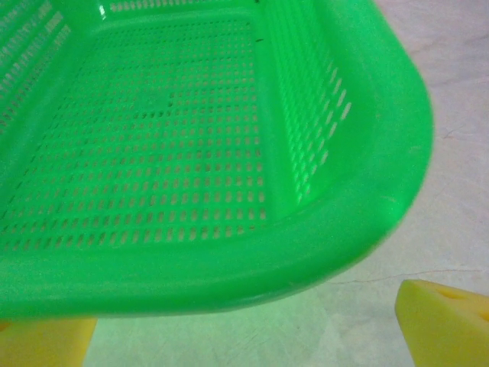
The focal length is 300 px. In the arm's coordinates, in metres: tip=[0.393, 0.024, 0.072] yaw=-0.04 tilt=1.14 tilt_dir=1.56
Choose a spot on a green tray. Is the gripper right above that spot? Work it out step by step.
Green tray: pixel (344, 229)
Where the gripper would land: (245, 297)
Gap right in the image ≈ 0.024 m
Gap up in the image ≈ 0.002 m
Image right, in the arm's axes = (cos(yaw), sin(yaw)) = (cos(-0.04), sin(-0.04)) = (0.999, -0.040)
Image up, in the arm's axes = (-sin(yaw), cos(yaw)) = (0.040, 0.999)
Move = gap right · image right + gap up · image up = 0.024 · (0.999, -0.040) + 0.002 · (0.040, 0.999) = (0.024, 0.001) m
Target = tip + move = (0.393, 0.024) + (0.024, 0.001) = (0.417, 0.025) m
Distance to move = √(0.024² + 0.001²) = 0.024 m
Lined up (within 0.02 m)? 0.024 ≥ 0.02, so no
